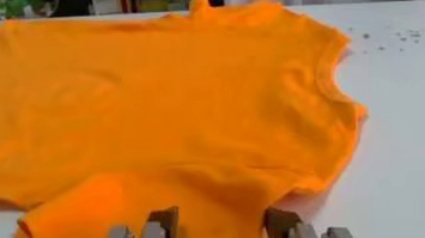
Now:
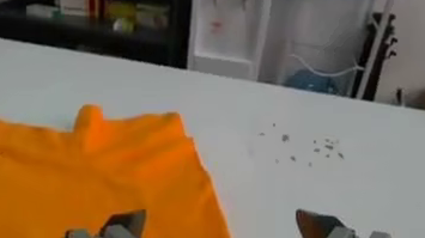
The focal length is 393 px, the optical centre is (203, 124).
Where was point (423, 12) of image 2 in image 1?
out of view
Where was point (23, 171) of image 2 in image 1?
[119, 94]
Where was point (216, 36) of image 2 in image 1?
hidden
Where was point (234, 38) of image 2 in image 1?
hidden
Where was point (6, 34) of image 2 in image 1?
hidden
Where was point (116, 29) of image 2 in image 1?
hidden
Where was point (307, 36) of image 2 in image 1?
out of view
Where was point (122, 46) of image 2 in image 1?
hidden
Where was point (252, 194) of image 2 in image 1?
[350, 78]
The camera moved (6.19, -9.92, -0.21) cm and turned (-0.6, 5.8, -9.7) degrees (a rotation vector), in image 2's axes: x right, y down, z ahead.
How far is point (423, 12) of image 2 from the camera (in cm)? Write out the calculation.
Match in image 1: out of view, so can't triangulate
Estimated depth ≈ 174.7 cm
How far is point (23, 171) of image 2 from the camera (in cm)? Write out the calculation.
Match in image 1: (119, 94)
Lens distortion: small
Without the rotation = (119, 94) rotated by (0.6, -5.8, 9.7) degrees = (83, 71)
Parallax in y = 71 − 171 = -100 px
Pixels from centre = 71 − 124 = -53 px
Depth = (focal length × move down − pixels from centre × move ahead) ÷ parallax = (393 × (-9.92) − (-53) × (-0.21)) ÷ (-100) = (-3898.56 − 11.13) ÷ (-100) = -3909.69 ÷ (-100) = 39.1 cm
